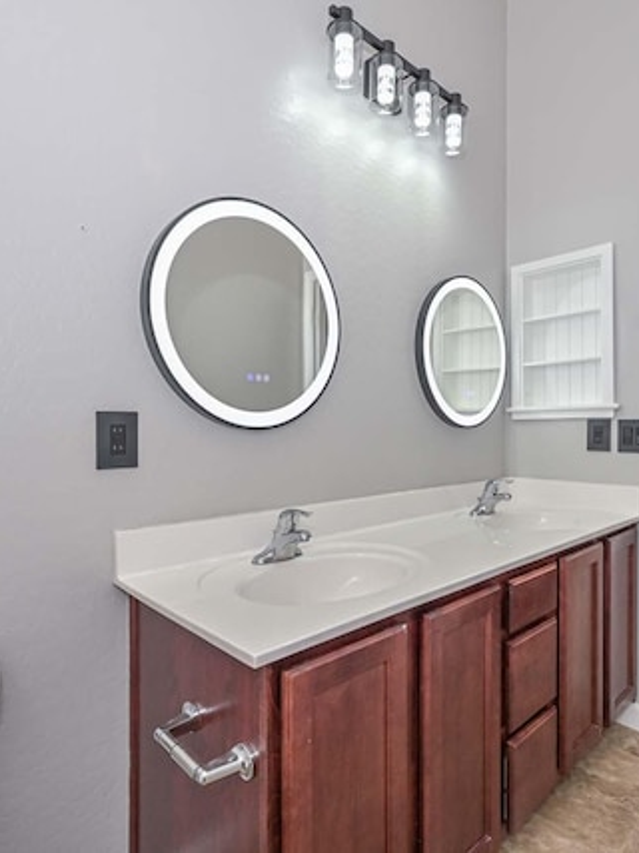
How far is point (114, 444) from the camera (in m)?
1.108
